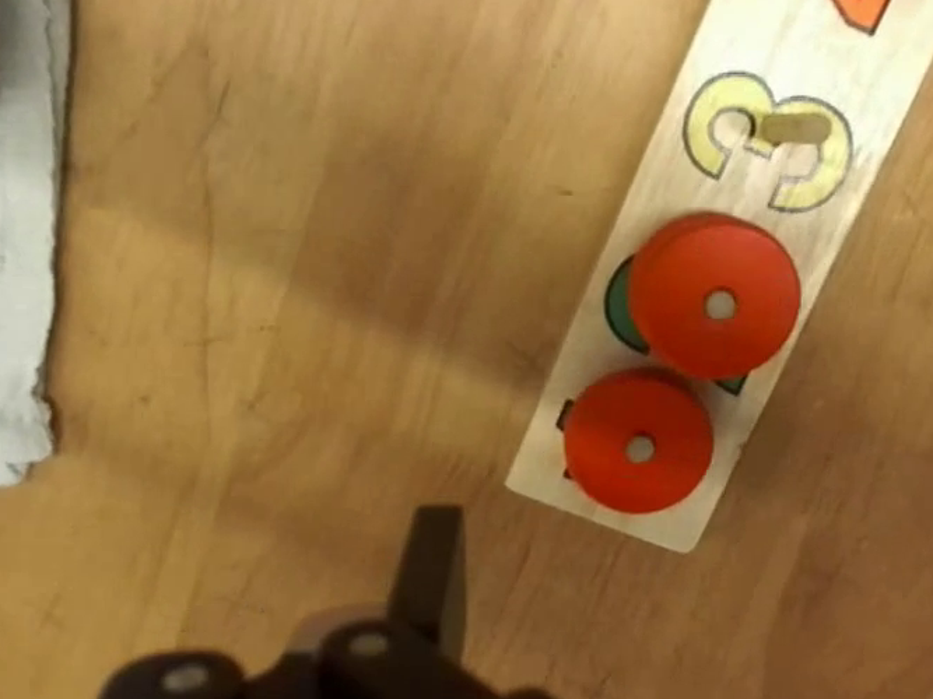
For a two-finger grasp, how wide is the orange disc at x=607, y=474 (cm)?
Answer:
3.6 centimeters
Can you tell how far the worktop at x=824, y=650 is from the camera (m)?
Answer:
0.292 meters
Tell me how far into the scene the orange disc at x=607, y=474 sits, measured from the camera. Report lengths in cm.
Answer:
25.2 centimeters
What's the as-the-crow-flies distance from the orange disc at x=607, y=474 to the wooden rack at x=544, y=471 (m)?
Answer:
0.022 meters
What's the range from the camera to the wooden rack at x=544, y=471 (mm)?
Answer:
268 millimeters
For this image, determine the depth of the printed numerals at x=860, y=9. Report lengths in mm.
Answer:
234 millimeters
